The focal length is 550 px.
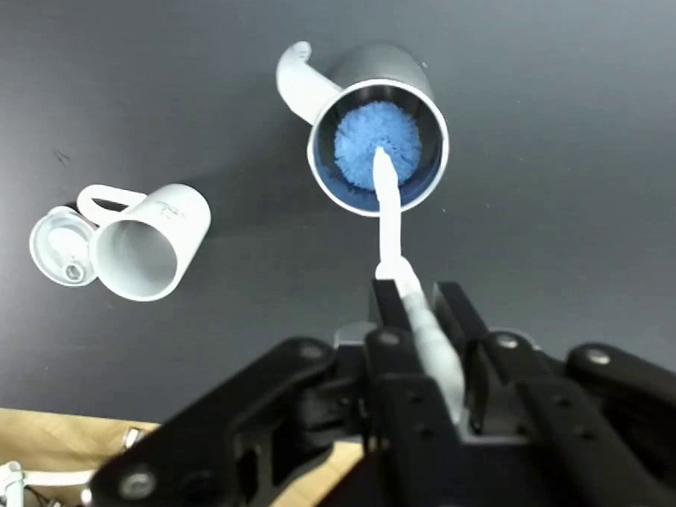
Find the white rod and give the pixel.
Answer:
[389, 224]

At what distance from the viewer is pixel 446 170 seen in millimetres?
569

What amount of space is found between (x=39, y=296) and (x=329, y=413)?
2.140ft

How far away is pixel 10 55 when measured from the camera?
544mm

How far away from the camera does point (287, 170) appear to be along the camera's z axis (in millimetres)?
579

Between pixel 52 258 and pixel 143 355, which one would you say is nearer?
pixel 52 258

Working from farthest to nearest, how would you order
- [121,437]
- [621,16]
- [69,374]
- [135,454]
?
[121,437], [69,374], [621,16], [135,454]

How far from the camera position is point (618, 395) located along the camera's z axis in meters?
0.114

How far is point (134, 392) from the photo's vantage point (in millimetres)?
716

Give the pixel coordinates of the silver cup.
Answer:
(387, 66)

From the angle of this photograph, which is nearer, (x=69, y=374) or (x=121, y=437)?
(x=69, y=374)

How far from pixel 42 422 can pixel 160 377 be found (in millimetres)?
1334

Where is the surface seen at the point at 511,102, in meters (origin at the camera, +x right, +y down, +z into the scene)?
(0.168, -0.146, 0.538)

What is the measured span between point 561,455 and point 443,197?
1.671 feet

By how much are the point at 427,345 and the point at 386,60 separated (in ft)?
1.354

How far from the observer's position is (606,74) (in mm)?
522

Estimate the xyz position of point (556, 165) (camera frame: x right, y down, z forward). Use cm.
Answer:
(21.9, -8.8, 56.1)

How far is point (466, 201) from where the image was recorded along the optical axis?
0.582m

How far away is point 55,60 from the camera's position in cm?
54.4
